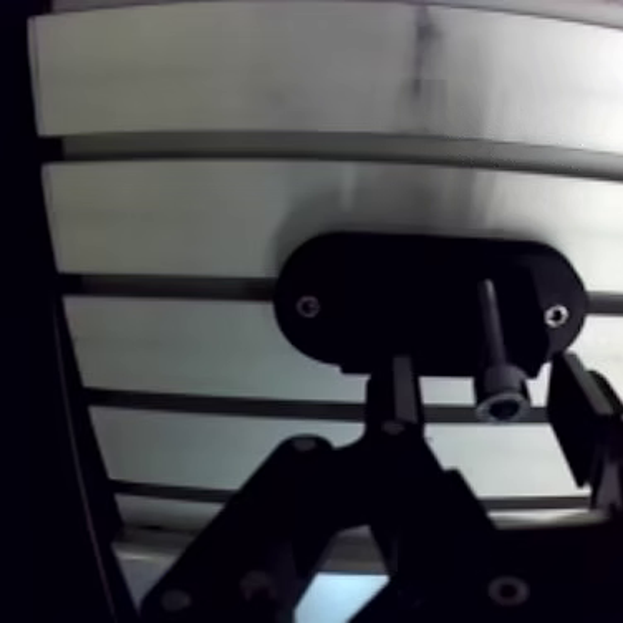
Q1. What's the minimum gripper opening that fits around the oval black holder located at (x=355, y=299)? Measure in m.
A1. roughly 0.045 metres

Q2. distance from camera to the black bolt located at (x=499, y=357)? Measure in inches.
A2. roughly 6.9 inches

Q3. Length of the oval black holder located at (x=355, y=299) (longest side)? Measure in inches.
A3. roughly 4.1 inches

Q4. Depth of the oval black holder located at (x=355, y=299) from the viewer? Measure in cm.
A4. roughly 20.1 centimetres

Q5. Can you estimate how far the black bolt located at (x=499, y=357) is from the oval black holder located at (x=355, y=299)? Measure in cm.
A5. roughly 5.1 centimetres

